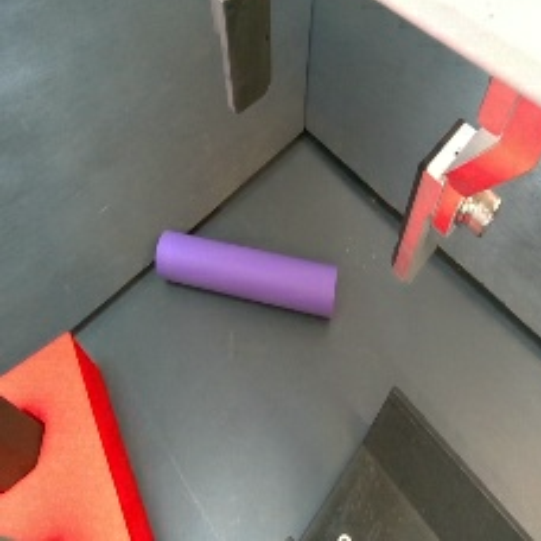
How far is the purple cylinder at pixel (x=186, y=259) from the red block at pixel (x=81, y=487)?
14 cm.
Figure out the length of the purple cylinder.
14 cm.
